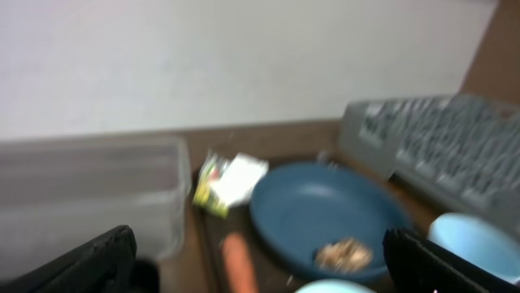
(1) which is closer to the gripper fingertips, the carrot at x=240, y=277 or the dark-blue bowl at x=318, y=204?
Solution: The carrot
(2) Which horizontal direction does the carrot at x=240, y=277 take toward the light-blue cup at x=461, y=233 in this image, right or left?
Solution: Right
(3) In screen terms, is the light-blue cup at x=461, y=233 up or down from the carrot at x=240, y=277?
Solution: Up
(4) Would the fingertips end up beyond the light-blue cup at x=461, y=233 if the gripper moved forward exactly 220 millimetres? True or false?
Solution: True
